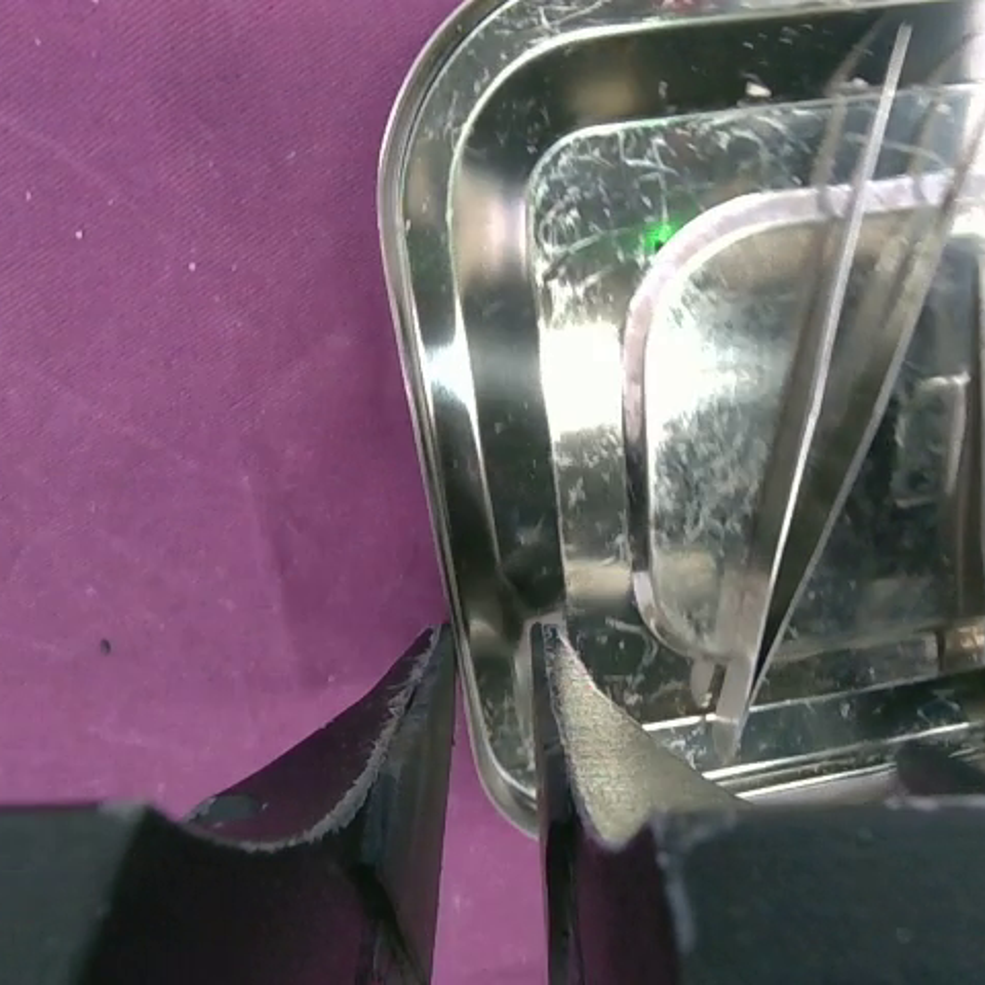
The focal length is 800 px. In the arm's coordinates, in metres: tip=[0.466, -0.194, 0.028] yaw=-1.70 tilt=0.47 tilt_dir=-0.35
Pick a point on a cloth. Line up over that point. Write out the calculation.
Cloth: pixel (117, 411)
Where the gripper would land: (495, 625)
Gap right in the picture ≈ -0.061 m
Gap up in the picture ≈ 0.042 m
Picture right, in the arm's axes = (cos(yaw), sin(yaw)) = (cos(-1.70), sin(-1.70)) = (-0.129, -0.992)
Picture up, in the arm's axes = (-sin(yaw), cos(yaw)) = (0.992, -0.129)
Move = gap right × picture right + gap up × picture up = -0.061 × (-0.129, -0.992) + 0.042 × (0.992, -0.129) = (0.050, 0.055) m
New position = tip + move = (0.466, -0.194) + (0.050, 0.055) = (0.516, -0.139) m
Distance to move = √(0.050² + 0.055²) = 0.074 m
Lined up before the move (within 0.02 m)? 0.074 ≥ 0.02, so no
